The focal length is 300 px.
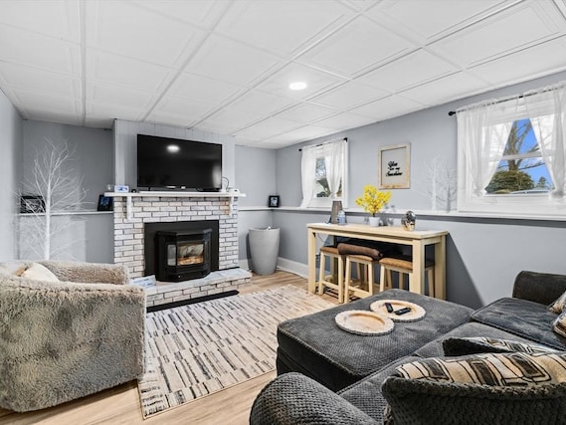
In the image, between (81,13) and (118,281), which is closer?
(81,13)

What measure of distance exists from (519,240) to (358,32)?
222 cm

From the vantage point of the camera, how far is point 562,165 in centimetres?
233

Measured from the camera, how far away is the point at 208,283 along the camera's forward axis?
3834 mm

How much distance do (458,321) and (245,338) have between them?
1720mm

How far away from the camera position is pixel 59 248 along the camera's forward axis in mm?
3718

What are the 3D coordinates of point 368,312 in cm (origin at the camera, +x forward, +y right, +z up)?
(188, 53, -62)

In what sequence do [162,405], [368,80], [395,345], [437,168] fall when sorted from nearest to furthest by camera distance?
1. [395,345]
2. [162,405]
3. [368,80]
4. [437,168]

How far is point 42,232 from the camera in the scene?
3.53 metres

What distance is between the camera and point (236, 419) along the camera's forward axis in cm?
172

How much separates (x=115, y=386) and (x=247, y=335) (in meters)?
1.09

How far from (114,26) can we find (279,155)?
403 centimetres

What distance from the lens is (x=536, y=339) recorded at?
158 centimetres

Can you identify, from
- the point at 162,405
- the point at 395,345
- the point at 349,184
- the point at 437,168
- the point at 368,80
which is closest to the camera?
the point at 395,345

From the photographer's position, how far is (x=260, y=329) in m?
2.89

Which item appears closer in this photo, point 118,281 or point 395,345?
point 395,345

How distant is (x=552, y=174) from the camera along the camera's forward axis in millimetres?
2389

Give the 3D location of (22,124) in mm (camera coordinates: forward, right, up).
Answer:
(3635, -3163, 1063)

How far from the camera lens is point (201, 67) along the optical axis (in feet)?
7.44

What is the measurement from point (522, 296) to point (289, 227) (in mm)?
3504

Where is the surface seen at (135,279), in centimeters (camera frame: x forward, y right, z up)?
(373, -183, -83)

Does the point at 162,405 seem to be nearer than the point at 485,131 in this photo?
Yes

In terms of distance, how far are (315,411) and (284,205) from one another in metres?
4.80
